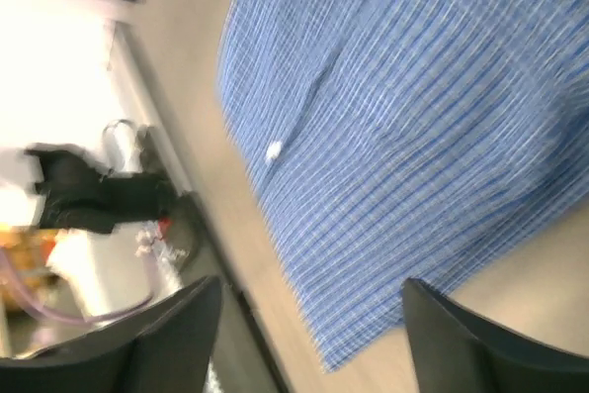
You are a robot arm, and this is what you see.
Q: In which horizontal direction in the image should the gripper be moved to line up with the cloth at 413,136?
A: right
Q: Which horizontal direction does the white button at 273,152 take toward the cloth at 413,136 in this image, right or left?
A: right
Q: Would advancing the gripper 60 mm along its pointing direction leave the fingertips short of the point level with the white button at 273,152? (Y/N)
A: Y
